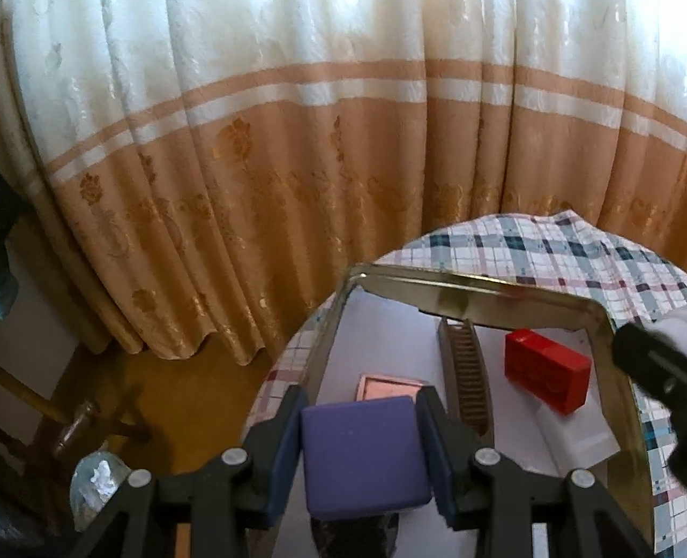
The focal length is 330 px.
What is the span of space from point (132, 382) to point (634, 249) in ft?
4.28

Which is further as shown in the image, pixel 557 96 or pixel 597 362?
pixel 557 96

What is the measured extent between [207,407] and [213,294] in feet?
1.15

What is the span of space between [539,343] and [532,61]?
0.41 metres

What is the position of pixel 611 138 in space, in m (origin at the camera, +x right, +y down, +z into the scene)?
(0.398, -0.229, 0.340)

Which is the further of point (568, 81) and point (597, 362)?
point (568, 81)

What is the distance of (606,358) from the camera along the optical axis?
0.17 metres

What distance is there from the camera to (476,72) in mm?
372

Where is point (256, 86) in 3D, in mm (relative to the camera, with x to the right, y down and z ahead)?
(-150, -333, 480)

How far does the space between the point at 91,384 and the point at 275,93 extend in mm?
1143

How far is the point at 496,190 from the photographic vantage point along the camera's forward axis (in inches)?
18.89

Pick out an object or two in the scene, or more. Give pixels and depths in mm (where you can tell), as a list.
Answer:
- gold-rimmed tray [478,289]: 216 mm
- comb [470,375]: 184 mm
- red box [547,370]: 154 mm
- purple block [365,461]: 87 mm
- pink tile [389,389]

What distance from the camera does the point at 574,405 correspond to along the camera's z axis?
0.14m

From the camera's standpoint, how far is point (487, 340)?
0.721 feet

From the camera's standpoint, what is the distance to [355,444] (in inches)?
3.58

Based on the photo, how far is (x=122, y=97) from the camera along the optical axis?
0.43 metres

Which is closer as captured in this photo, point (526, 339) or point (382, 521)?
point (382, 521)

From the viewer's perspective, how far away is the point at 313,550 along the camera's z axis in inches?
4.88
